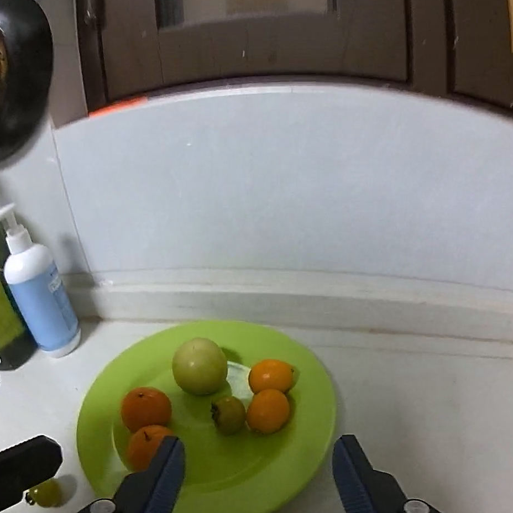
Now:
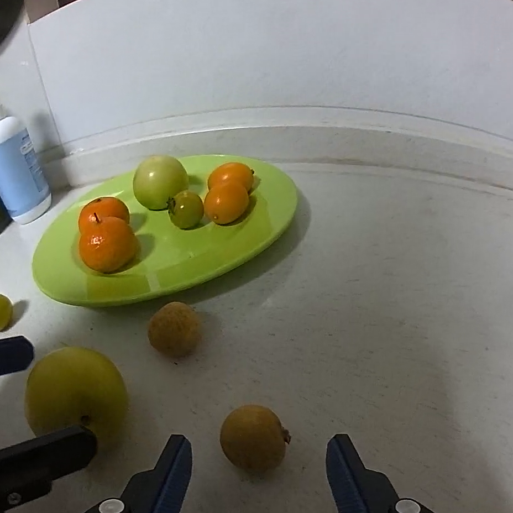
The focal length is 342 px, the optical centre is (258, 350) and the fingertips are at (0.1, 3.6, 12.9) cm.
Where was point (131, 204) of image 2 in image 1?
[171, 387]
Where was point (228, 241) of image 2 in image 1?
[271, 460]
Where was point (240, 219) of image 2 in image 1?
[282, 427]
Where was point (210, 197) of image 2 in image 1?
[253, 407]
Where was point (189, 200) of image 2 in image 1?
[231, 407]
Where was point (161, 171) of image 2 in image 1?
[201, 361]
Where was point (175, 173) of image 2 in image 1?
[215, 365]
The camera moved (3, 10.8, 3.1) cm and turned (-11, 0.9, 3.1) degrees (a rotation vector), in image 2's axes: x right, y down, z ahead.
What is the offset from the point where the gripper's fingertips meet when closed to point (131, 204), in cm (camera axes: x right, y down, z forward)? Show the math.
Match in image 1: (171, 387)
Lens distortion: too large to triangulate
Estimated depth ≈ 28.9 cm
Right of the camera ≈ -12.1 cm
Down from the camera ≈ -13.9 cm
From the fingertips = (right, down, depth) − fingertips = (-12.1, -13.9, 28.9) − (0.1, 3.6, 12.9) = (-12.2, -17.5, 16.0) cm
Between the fingers? no
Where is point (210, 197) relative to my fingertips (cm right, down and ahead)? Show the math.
Match in image 1: (253, 407)
Lens distortion: too large to triangulate
Estimated depth ≈ 23.4 cm
Right of the camera ≈ -3.6 cm
Down from the camera ≈ -11.3 cm
From the fingertips = (right, down, depth) − fingertips = (-3.6, -11.3, 23.4) − (0.1, 3.6, 12.9) = (-3.7, -14.9, 10.5) cm
Between the fingers? no
